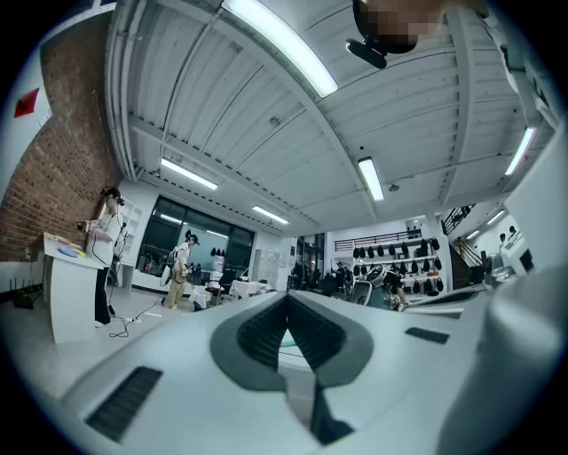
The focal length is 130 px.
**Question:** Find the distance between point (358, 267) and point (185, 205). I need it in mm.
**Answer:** 5148mm.

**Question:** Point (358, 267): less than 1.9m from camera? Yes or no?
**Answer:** No.

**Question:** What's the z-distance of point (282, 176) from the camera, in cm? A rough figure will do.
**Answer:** 261cm.

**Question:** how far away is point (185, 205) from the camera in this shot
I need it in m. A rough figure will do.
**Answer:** 3.57m.

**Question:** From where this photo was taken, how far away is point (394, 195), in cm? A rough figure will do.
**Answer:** 258cm.

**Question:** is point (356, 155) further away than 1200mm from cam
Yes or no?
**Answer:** Yes.

